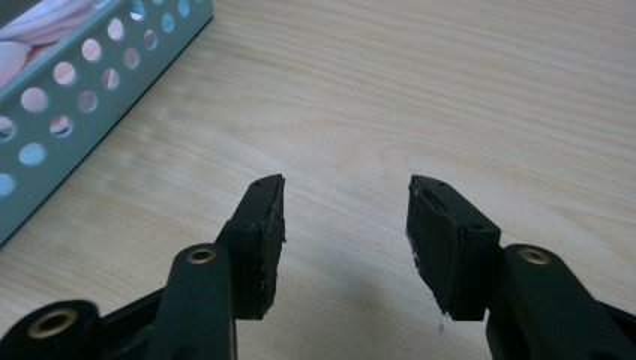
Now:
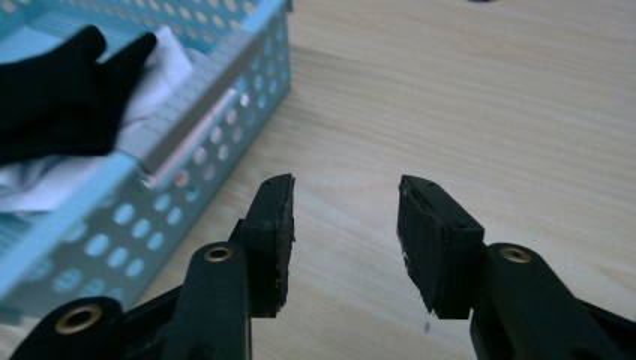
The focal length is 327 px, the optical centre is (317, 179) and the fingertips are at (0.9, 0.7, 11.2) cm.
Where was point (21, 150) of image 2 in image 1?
out of view
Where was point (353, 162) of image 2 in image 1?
[282, 98]
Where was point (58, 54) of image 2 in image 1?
out of view
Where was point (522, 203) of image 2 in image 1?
[475, 141]
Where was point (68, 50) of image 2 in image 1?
out of view
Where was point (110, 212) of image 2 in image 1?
out of view
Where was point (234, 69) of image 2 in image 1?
out of view
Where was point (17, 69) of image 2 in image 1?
out of view
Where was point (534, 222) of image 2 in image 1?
[488, 161]
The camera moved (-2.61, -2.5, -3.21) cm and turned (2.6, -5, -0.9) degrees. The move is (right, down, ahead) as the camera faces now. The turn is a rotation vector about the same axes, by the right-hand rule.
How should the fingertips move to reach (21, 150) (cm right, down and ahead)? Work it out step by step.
Match in image 1: out of view, so can't triangulate
Depth ~ 17.8 cm
Right of the camera ~ -16.3 cm
Down from the camera ~ -1.6 cm
Offset = (right, down, depth) - fingertips = (-16.3, -1.6, 17.8) - (0.9, 0.7, 11.2) = (-17.2, -2.3, 6.6) cm
Is that point where the fingertips would close? no
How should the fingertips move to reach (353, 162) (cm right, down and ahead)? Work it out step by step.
Match in image 1: (282, 98)
Lens distortion: small
Without the rotation = (282, 98) rotated by (-2.6, 5, 0.9) degrees = (312, 114)
Shift in y = 114 - 162 = -48 px
Pixels from centre = 114 - 179 = -65 px
Depth = (focal length * move down - pixels from centre * move ahead) / shift = (327 * (-2.5) - (-65) * (-3.21)) / (-48) = (-817.5 - 208.65) / (-48) = -1026.15 / (-48) = 21.4 cm
Right of the camera = (x - centre x) * depth / focal length = (353 - 317) * 21.4 / 327 = 2.4 cm
Down from the camera = (y - centre y) * depth / focal length = (162 - 179) * 21.4 / 327 = -1.1 cm
Offset = (right, down, depth) - fingertips = (2.4, -1.1, 21.4) - (0.9, 0.7, 11.2) = (1.5, -1.8, 10.2) cm
Is that point where the fingertips would close? no
